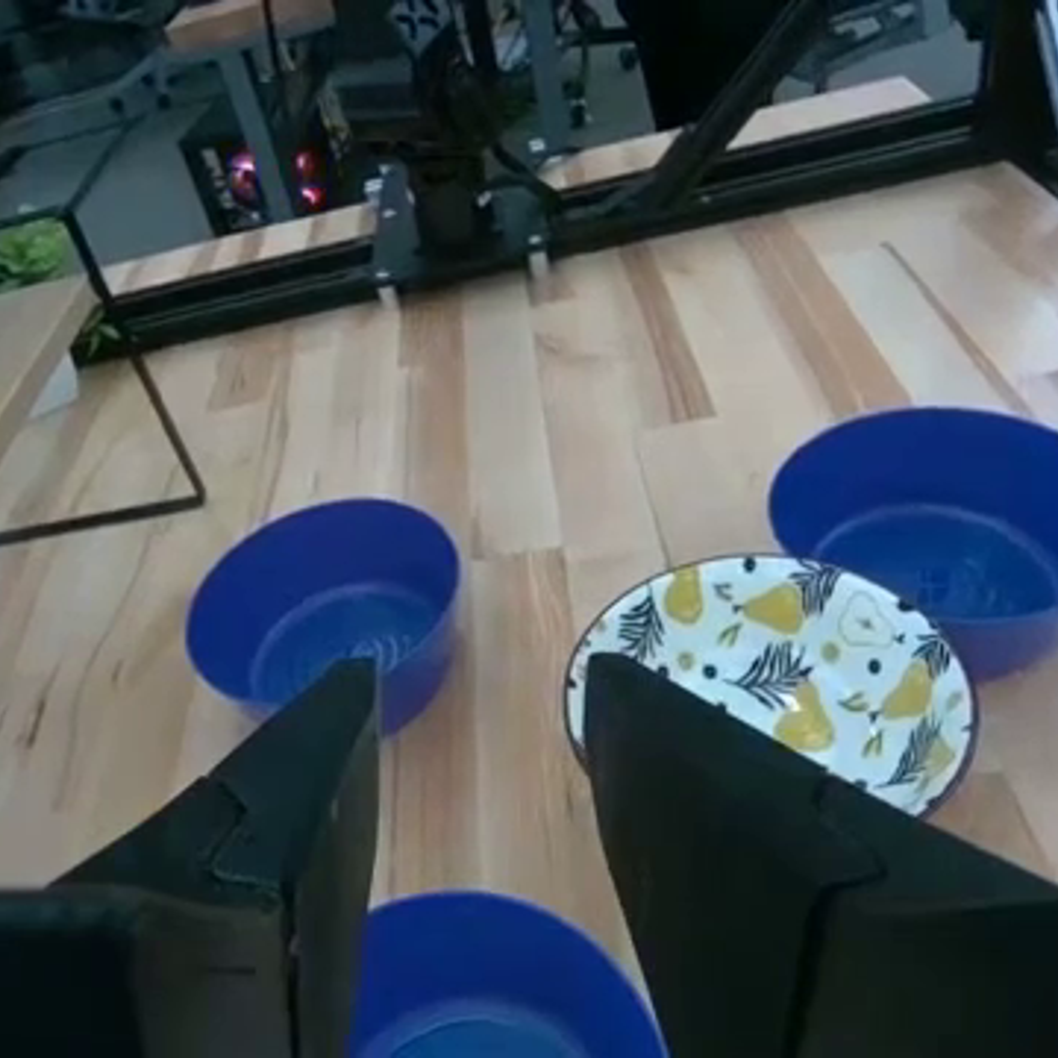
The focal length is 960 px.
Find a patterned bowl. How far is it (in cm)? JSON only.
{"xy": [771, 633], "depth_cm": 34.9}
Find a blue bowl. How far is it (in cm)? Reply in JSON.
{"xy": [947, 501], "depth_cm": 40.4}
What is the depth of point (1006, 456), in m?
0.383
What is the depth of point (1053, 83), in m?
0.565
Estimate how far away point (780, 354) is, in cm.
53.3
